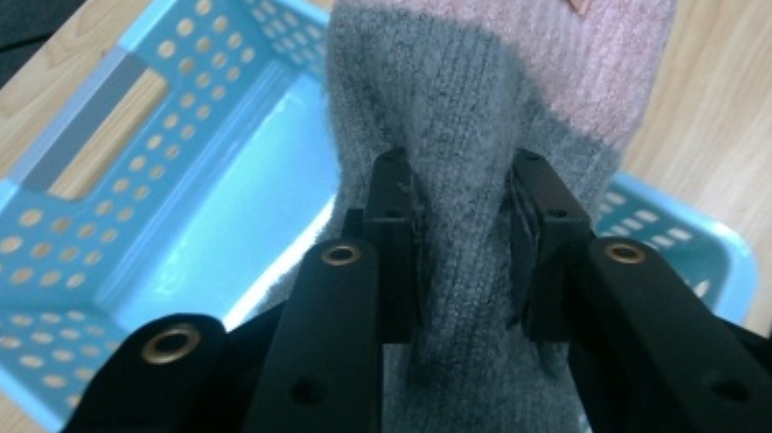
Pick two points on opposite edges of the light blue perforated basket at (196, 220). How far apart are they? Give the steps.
True span ≈ 13.5 cm
Edges: (58, 115), (267, 289)
Span in the image = √((267 − 58)² + (289 − 115)²) = 272 px
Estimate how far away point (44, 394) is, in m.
0.193
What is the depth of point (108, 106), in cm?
22.1
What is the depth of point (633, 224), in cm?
20.9
